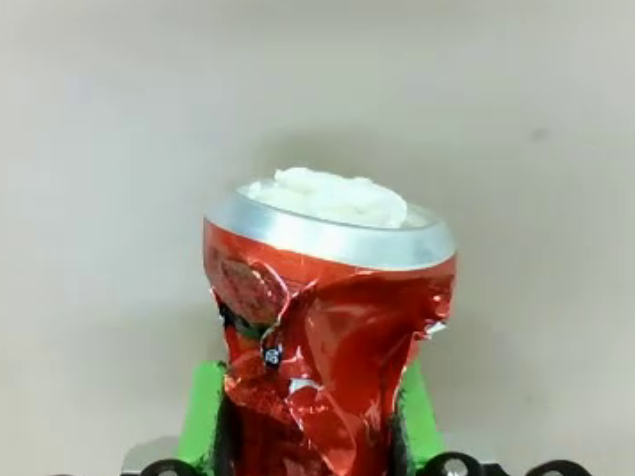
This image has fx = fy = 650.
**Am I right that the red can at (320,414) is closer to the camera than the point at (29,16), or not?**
Yes

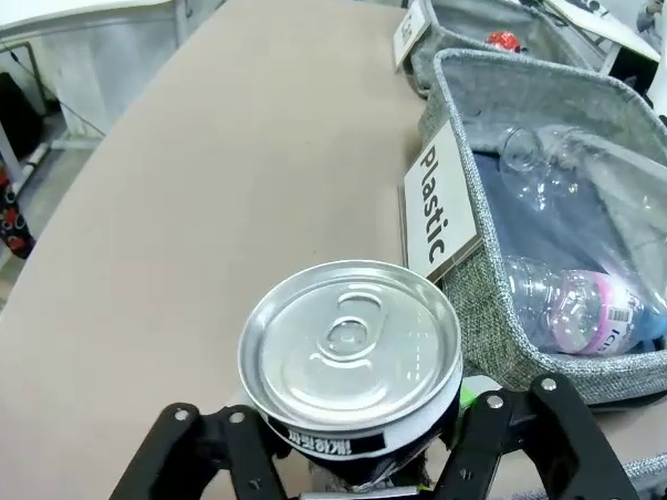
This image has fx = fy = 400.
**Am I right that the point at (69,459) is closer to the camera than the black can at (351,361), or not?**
No

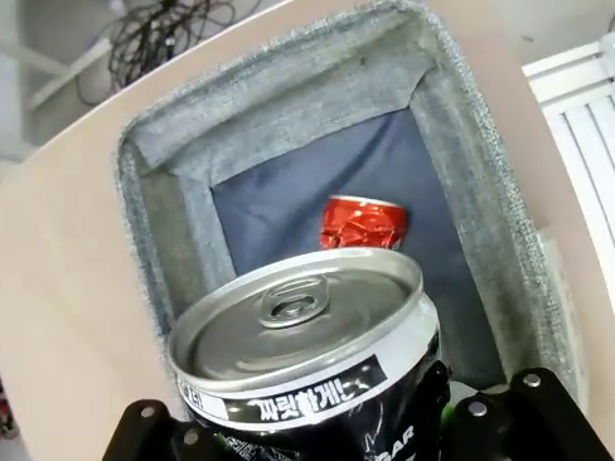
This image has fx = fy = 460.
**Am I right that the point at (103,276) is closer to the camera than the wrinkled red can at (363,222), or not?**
No

